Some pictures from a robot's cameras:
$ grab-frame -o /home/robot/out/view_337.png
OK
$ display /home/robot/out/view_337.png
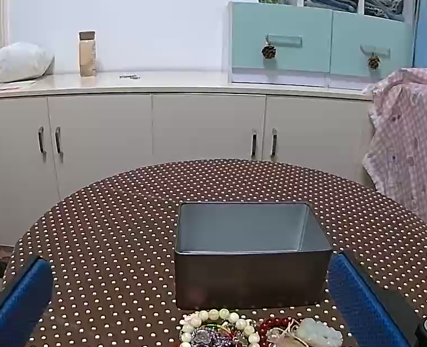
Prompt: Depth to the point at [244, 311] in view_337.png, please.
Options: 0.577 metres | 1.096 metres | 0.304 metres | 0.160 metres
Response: 0.304 metres

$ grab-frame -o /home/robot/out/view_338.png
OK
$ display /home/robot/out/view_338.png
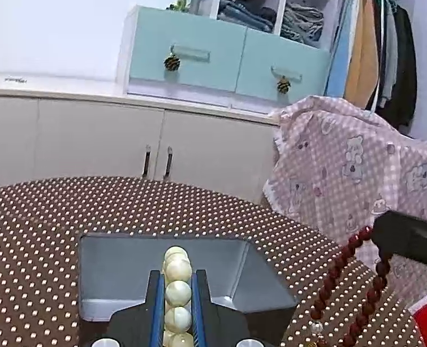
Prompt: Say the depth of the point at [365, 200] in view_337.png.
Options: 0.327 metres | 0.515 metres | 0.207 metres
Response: 0.515 metres

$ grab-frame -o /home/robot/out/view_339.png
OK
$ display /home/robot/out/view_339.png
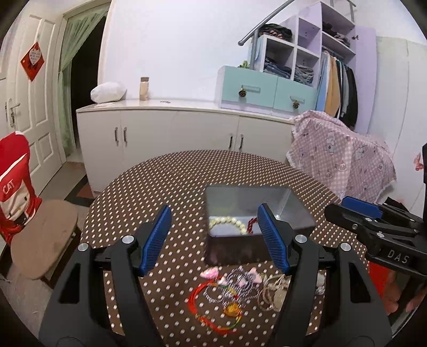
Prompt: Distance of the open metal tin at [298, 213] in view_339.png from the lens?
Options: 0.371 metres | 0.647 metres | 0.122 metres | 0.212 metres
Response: 0.212 metres

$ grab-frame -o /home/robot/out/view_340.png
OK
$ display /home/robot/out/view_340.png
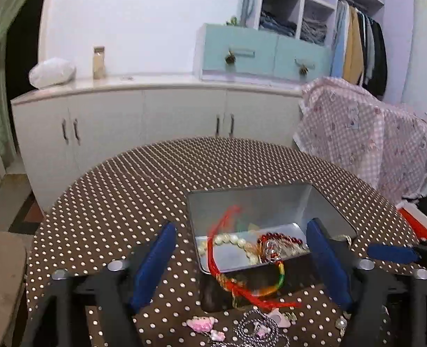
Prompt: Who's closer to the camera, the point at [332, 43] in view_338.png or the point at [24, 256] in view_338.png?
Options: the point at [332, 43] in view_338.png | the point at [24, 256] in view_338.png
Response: the point at [24, 256] in view_338.png

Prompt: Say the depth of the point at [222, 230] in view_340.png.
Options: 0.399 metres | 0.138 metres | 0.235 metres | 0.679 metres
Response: 0.235 metres

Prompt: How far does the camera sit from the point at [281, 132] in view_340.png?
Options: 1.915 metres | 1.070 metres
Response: 1.070 metres

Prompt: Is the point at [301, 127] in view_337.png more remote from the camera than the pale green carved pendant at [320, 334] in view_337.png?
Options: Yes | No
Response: Yes

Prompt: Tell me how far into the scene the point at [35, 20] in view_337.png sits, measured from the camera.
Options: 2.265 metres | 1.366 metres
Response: 1.366 metres

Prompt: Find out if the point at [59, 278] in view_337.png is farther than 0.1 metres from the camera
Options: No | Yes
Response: Yes

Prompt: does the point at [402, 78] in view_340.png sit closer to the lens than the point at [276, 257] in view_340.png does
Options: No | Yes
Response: No

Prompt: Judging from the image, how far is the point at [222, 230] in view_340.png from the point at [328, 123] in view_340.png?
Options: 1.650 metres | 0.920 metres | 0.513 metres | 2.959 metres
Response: 0.920 metres

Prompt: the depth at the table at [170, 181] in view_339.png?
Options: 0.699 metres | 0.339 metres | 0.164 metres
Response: 0.339 metres

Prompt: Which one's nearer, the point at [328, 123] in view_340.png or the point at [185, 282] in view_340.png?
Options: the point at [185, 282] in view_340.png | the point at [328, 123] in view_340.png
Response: the point at [185, 282] in view_340.png

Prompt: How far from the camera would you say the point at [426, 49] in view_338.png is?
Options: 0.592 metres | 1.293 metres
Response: 1.293 metres

